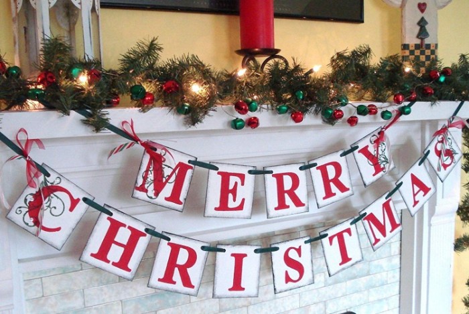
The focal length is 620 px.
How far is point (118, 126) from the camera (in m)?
1.03
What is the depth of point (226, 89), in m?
1.09
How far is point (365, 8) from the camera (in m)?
1.40
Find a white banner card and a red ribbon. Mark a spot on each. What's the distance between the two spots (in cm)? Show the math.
White banner card: pixel (50, 209), depth: about 102.7 cm
Red ribbon: pixel (26, 155), depth: about 99.2 cm
Gap in the image plane: about 9.3 cm
Depth gap = 102.7 - 99.2 = 3.5 cm
Straight-line distance = sqrt(gap in the image plane^2 + depth gap^2) = sqrt(9.3^2 + 3.5^2) = 9.9 cm
